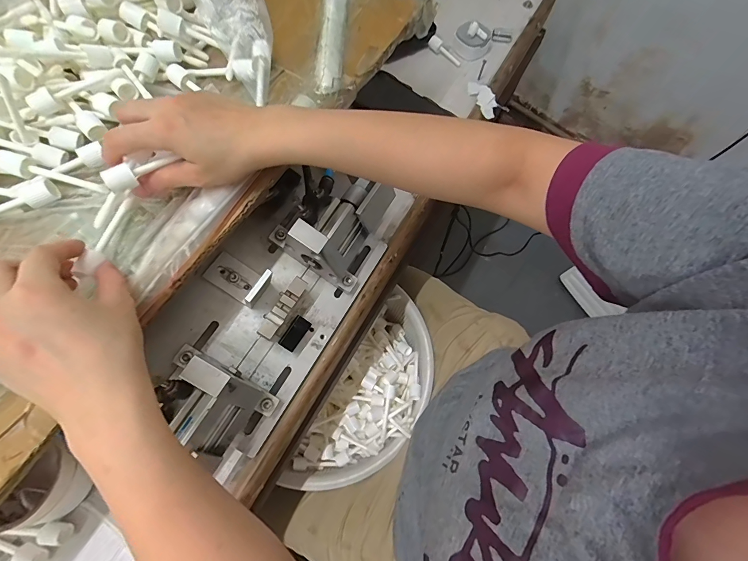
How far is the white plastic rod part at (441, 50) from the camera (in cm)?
59.1
